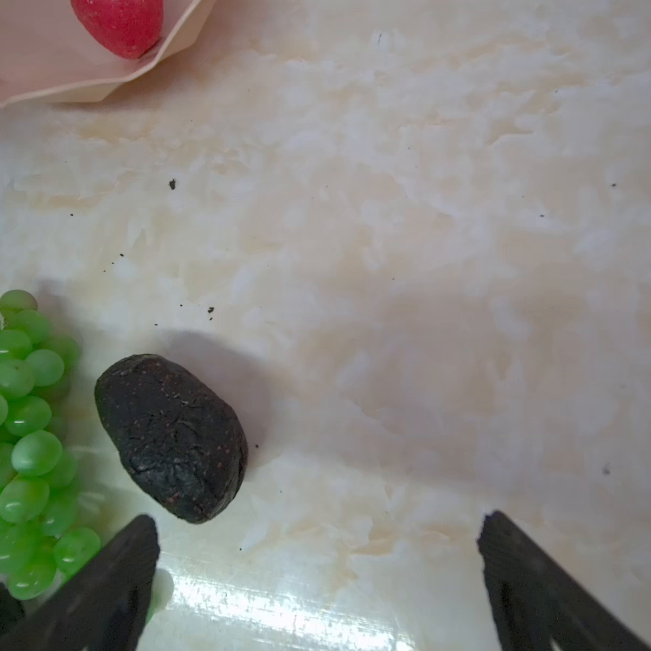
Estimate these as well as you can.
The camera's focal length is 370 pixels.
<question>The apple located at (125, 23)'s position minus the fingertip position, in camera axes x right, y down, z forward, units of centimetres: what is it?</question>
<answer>(-11.4, -22.1, 12.6)</answer>
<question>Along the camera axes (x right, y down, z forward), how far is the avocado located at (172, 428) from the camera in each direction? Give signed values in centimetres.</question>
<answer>(-6.3, 4.3, 16.1)</answer>
